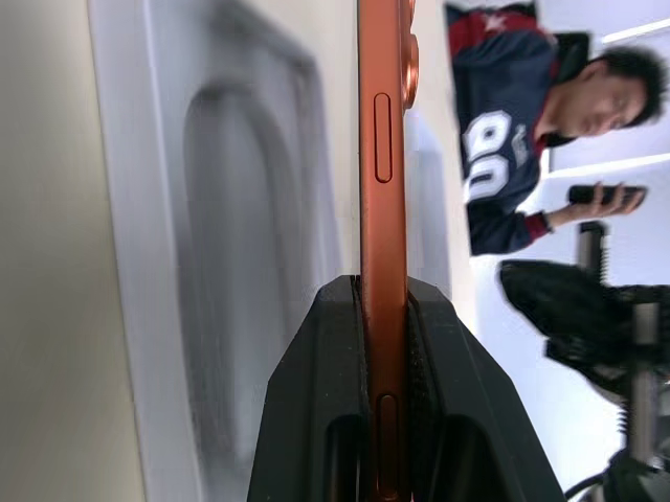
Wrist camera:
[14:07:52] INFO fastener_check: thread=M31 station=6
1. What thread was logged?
M31
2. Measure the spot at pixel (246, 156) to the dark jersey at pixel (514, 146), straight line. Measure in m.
Approximately 0.928 metres.
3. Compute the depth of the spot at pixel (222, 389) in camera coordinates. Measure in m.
Approximately 0.130 metres.
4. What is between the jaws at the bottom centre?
An orange smartphone, seen edge-on
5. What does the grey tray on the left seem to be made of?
Plastic
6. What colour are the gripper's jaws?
The gripper's jaws are black.
